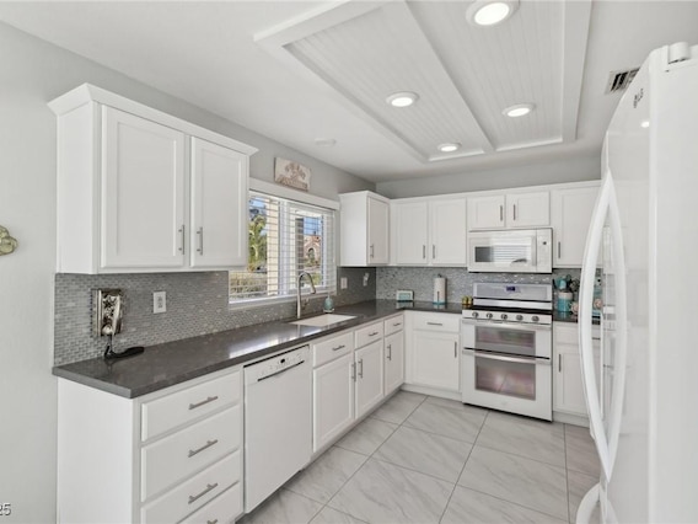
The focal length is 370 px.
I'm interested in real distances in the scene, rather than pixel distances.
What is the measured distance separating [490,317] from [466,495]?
167cm

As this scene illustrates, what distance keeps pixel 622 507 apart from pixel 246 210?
2186 millimetres

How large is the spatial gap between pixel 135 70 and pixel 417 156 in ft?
8.24

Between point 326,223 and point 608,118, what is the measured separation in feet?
8.26

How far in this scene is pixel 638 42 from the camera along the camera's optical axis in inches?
72.9

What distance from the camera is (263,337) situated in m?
2.38

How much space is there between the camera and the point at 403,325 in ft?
13.0

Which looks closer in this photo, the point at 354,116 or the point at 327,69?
the point at 327,69

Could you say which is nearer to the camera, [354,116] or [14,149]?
[14,149]

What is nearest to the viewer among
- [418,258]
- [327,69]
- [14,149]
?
[14,149]

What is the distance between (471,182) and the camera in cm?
442

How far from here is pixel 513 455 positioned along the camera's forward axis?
9.02 ft

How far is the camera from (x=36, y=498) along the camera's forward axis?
1.64m

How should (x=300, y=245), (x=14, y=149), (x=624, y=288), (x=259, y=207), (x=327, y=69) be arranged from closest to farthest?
1. (x=624, y=288)
2. (x=14, y=149)
3. (x=327, y=69)
4. (x=259, y=207)
5. (x=300, y=245)

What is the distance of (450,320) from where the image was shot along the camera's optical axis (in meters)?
3.81

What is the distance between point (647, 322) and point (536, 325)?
2.76 m

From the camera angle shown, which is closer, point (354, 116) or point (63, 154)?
point (63, 154)

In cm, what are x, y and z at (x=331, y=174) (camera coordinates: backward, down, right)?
(-397, -94, -20)

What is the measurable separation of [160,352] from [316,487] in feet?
4.20

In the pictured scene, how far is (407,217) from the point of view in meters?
4.41

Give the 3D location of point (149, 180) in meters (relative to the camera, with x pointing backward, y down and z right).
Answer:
(-1.80, -0.40, -0.99)

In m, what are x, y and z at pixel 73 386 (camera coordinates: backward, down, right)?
(-1.65, 0.57, -1.26)

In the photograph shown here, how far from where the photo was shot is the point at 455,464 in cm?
262
